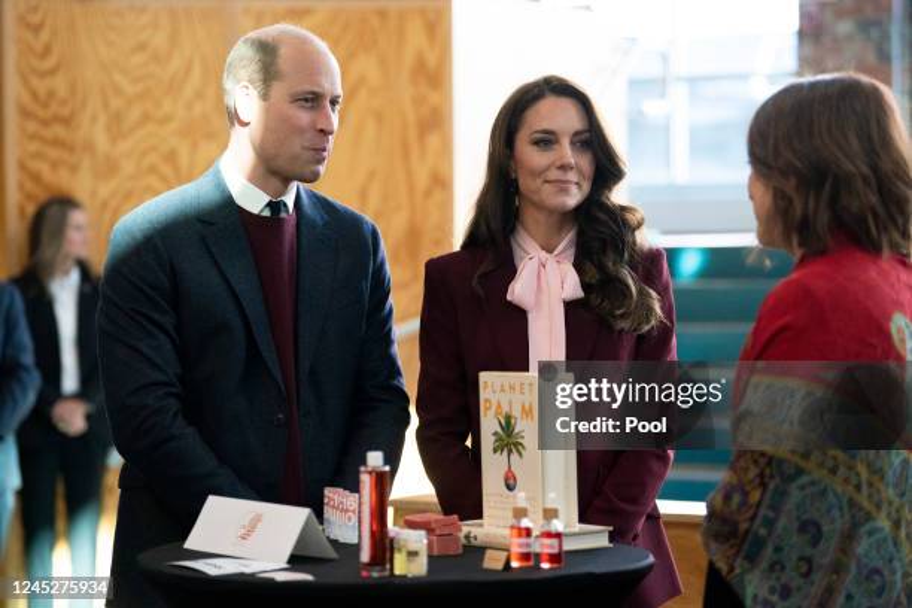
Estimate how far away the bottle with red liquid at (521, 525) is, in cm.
537.1
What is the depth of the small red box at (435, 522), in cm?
566.0
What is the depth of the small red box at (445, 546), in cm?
563.3
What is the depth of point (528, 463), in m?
5.785
